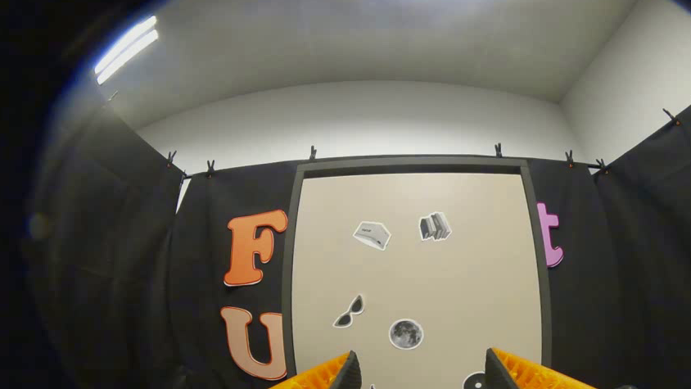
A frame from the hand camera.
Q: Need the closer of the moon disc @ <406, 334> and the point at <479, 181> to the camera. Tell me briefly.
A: Should be the moon disc @ <406, 334>.
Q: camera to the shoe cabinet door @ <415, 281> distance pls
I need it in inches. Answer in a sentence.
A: It's about 12.3 in away.
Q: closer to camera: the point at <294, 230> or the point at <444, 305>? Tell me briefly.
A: Going with the point at <444, 305>.
